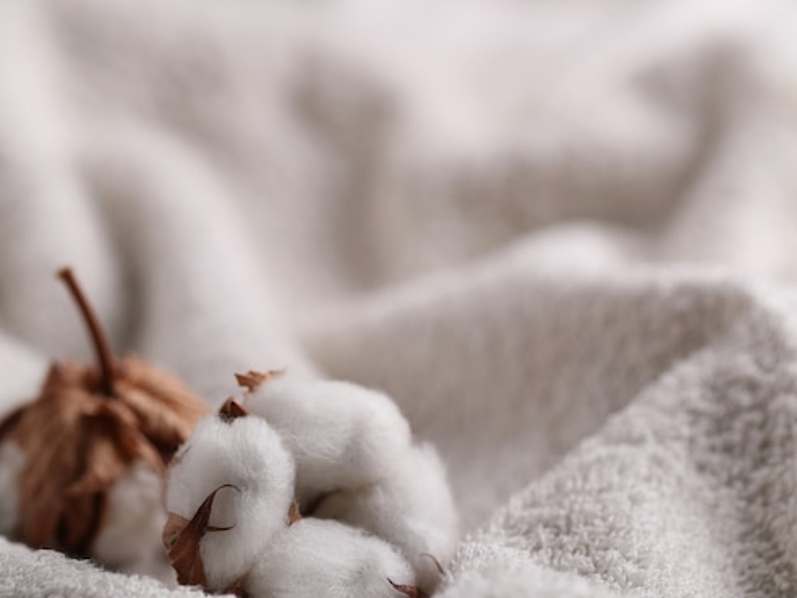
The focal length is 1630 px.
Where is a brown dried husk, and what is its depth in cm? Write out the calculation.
Location: (91, 444)
Opposite edges: (18, 533), (166, 373)
Apparent size = √((166 − 18)² + (533 − 373)²) = 218 px
Actual size ≈ 4.2 cm
Distance from the camera = focal length × actual size ÷ apparent size = 1630 × 4.2 ÷ 218 = 31.4 cm
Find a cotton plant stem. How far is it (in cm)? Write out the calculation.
Location: (93, 331)
Opposite edges: (67, 268), (114, 394)
Apparent size = √((114 − 67)² + (394 − 268)²) = 134 px
Actual size ≈ 2.6 cm
Distance from the camera = focal length × actual size ÷ apparent size = 1630 × 2.6 ÷ 134 = 31.6 cm
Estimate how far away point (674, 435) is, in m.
0.308
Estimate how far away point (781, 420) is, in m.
0.308
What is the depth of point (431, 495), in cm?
29.0
